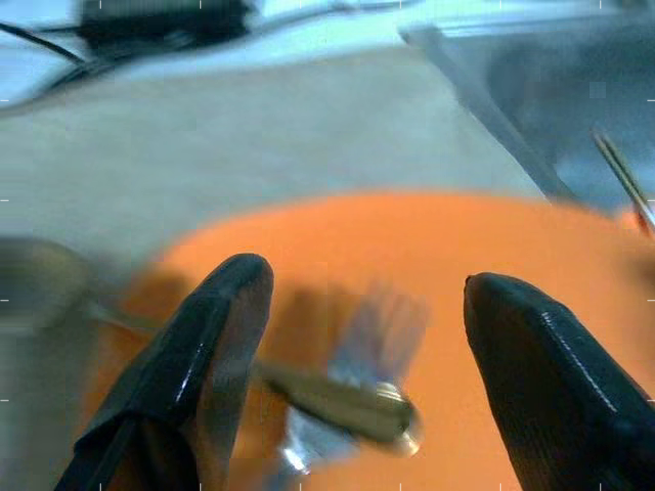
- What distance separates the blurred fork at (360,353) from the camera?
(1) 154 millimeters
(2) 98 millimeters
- 1
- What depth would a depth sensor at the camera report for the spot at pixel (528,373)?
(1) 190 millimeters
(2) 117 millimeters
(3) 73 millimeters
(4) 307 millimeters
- 3
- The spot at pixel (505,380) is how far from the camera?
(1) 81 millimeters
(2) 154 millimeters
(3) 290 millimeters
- 1
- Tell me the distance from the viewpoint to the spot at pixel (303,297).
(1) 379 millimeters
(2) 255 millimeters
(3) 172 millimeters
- 3
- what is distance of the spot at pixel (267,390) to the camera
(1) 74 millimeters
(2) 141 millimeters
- 2
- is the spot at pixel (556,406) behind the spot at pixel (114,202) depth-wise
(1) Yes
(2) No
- 2
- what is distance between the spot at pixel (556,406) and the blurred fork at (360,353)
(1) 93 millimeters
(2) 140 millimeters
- 1
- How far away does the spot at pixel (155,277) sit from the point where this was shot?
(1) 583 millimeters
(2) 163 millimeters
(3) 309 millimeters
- 2
